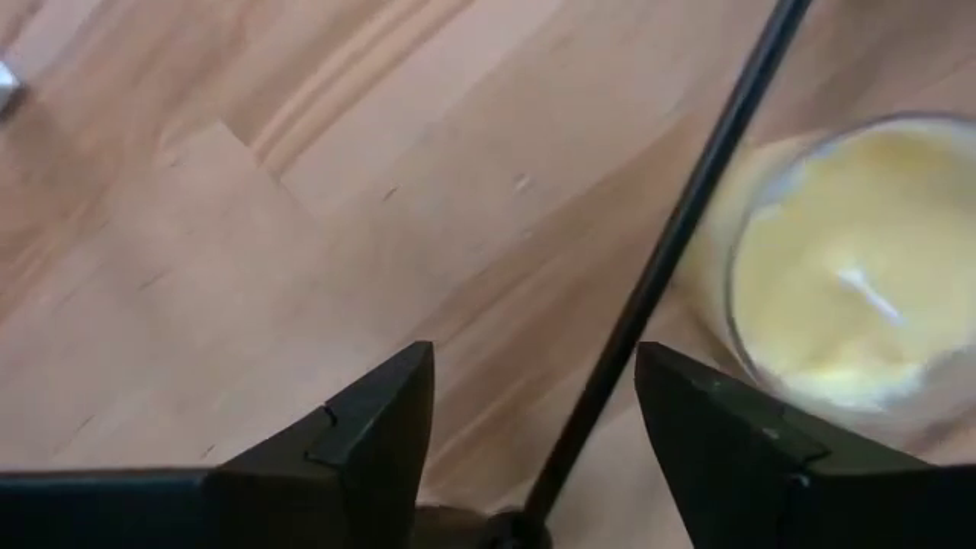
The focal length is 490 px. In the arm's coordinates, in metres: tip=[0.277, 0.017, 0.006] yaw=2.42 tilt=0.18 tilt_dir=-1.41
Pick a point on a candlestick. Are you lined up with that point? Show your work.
Candlestick: at (673, 244)
Going straight down, the gripper lands at: (549, 328)
Error right in the image ≈ 0.030 m
Error up in the image ≈ 0.024 m
Image right, in the arm's axes = (cos(yaw), sin(yaw)) = (cos(2.42), sin(2.42)) = (-0.751, 0.661)
Image up, in the arm's axes = (-sin(yaw), cos(yaw)) = (-0.661, -0.751)
Move = error right * image right + error up * image up = 0.030 * (-0.751, 0.661) + 0.024 * (-0.661, -0.751) = (-0.038, 0.002) m
Target = tip + move = (0.277, 0.017) + (-0.038, 0.002) = (0.239, 0.019) m
Length of the move = sqrt((-0.038)^2 + 0.002^2) = 0.038 m
Lined up (within 0.02 m)? 0.038 >= 0.02, so no
